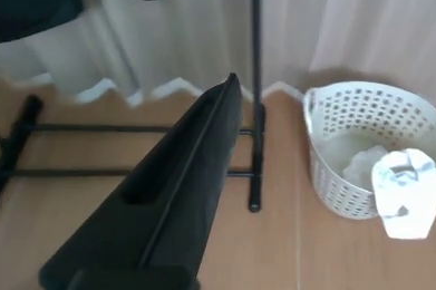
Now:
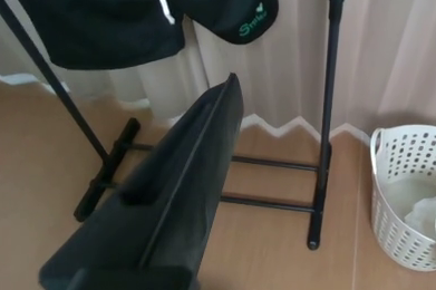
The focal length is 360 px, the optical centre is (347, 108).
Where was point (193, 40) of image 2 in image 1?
[95, 2]
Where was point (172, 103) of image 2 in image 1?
[79, 75]
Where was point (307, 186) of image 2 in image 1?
[243, 151]
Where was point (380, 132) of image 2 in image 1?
[313, 91]
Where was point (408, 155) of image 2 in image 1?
[343, 111]
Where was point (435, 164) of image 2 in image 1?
[369, 118]
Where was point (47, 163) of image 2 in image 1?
out of view
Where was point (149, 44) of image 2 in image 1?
[37, 8]
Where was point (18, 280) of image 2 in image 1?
out of view
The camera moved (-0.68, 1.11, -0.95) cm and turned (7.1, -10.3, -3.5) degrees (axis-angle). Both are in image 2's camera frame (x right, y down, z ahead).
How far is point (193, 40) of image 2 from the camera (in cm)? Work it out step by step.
Same point in image 1: (95, 2)
Lens distortion: small
With the camera's turn undone = (95, 2) rotated by (-7.1, 10.3, 3.5) degrees = (191, 45)
Shift in y = 45 - 40 = 5 px, too small to triangulate
Estimated depth ≈ 111.7 cm
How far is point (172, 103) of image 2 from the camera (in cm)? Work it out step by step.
Same point in image 1: (79, 75)
Lens distortion: small
With the camera's turn undone = (79, 75) rotated by (-7.1, 10.3, 3.5) degrees = (171, 108)
Shift in y = 108 - 103 = 5 px, too small to triangulate
Estimated depth ≈ 137.8 cm
